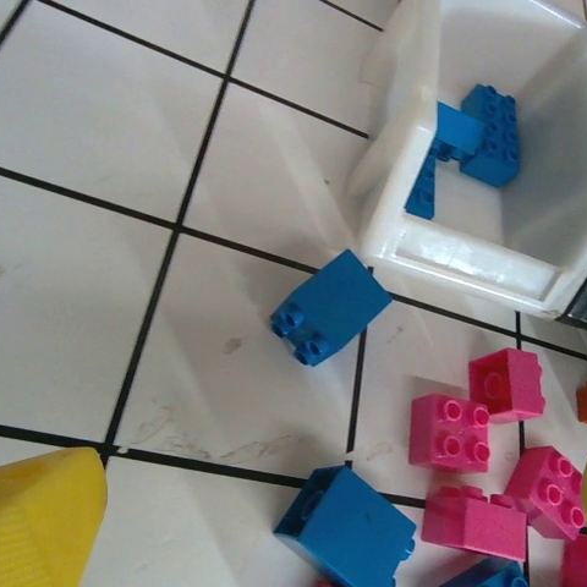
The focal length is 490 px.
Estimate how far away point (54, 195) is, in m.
0.207
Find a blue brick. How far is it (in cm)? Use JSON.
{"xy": [491, 565], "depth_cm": 21.6}
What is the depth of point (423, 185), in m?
0.267
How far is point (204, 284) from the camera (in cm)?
22.0
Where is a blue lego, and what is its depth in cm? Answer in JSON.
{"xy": [339, 525], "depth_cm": 17.5}
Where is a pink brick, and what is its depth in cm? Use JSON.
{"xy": [504, 378], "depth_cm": 23.5}
